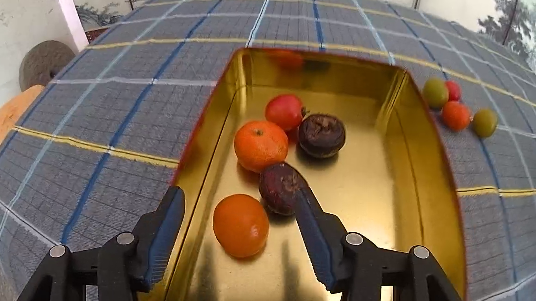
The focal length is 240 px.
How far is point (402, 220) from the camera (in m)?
0.14
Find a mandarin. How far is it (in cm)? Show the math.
Location: (261, 146)
Edge pixels: (236, 156), (285, 131)
Size in the image = √((285 − 236)² + (156 − 131)²) = 55 px
Physical size ≈ 4.0 cm
Depth = focal length × physical size ÷ size in the image = 240 × 4.0 ÷ 55 = 17.5 cm
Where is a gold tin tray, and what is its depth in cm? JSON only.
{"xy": [414, 216], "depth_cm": 14.2}
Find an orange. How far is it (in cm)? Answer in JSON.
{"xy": [241, 226], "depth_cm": 12.8}
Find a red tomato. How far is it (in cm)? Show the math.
Location: (283, 112)
Edge pixels: (269, 101), (301, 120)
Size in the image = √((301 − 269)² + (120 − 101)²) = 37 px
Physical size ≈ 3.2 cm
Depth = focal length × physical size ÷ size in the image = 240 × 3.2 ÷ 37 = 20.8 cm
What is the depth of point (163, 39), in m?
0.37
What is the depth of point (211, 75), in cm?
28.2
